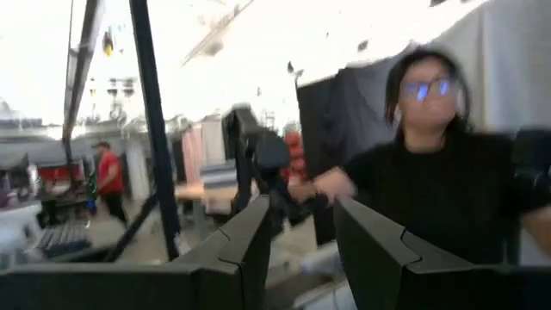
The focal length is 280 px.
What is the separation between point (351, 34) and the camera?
3.440m

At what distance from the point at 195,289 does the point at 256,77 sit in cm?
463.2

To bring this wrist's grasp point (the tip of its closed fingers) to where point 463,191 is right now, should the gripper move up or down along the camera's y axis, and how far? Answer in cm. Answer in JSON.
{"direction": "down", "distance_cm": 6.0}

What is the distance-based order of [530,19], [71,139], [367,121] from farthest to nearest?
[71,139] > [367,121] > [530,19]

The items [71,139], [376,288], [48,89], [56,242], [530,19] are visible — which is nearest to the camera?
[376,288]

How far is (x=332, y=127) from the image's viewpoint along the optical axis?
2.630 meters

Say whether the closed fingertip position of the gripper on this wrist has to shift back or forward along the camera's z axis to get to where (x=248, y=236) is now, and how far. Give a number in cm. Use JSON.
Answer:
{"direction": "back", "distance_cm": 3.8}

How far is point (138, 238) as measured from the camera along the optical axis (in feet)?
2.465

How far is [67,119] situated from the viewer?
3.849 m

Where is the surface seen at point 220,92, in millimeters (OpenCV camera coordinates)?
(-950, -1083, 4643)

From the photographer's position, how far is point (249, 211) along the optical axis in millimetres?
89

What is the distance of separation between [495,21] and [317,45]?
2538 millimetres

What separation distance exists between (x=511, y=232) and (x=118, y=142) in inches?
184.21

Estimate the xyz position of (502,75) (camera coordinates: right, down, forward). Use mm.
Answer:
(1224, -449, 1504)

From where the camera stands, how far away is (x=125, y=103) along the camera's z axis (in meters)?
4.267

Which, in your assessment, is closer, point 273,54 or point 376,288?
point 376,288

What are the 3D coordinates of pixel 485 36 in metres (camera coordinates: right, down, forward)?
(1.150, -0.672, 1.531)

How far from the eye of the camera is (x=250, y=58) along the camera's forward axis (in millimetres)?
4478

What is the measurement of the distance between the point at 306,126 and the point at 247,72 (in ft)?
6.949

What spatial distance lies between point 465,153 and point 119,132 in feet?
15.126

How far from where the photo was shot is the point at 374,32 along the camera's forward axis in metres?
3.230

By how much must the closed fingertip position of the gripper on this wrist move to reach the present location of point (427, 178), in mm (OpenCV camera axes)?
(360, 33, 576)

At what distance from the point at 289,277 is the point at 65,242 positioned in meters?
1.813

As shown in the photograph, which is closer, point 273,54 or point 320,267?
point 320,267

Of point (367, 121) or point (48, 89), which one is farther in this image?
point (48, 89)

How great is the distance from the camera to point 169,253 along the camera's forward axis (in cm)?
70.0

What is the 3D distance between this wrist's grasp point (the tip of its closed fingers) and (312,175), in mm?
2739
